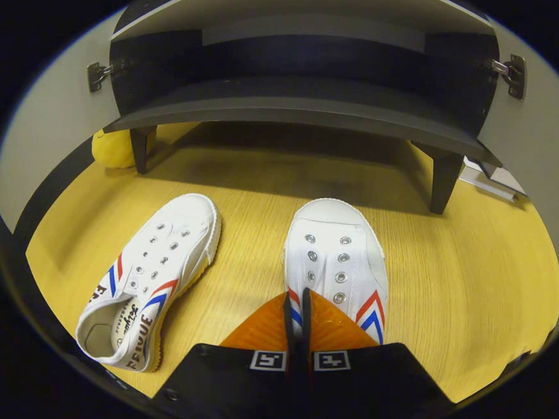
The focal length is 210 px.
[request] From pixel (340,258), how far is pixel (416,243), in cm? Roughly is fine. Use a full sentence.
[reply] A string stretched from pixel (340,258) to pixel (416,243) would measure 10cm.
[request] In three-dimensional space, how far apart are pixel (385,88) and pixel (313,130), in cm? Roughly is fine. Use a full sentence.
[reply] distance from pixel (385,88) to pixel (313,130) is roughly 16cm
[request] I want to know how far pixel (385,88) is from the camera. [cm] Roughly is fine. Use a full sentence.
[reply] The distance between the lens and pixel (385,88) is 25cm.
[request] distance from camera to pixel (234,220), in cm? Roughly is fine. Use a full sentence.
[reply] From where the picture was taken, pixel (234,220) is about 22cm away.
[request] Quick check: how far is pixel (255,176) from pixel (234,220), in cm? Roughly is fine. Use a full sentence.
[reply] The estimated distance from pixel (234,220) to pixel (255,176) is 8cm.
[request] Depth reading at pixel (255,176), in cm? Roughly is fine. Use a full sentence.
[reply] Pixel (255,176) is at a depth of 26cm.
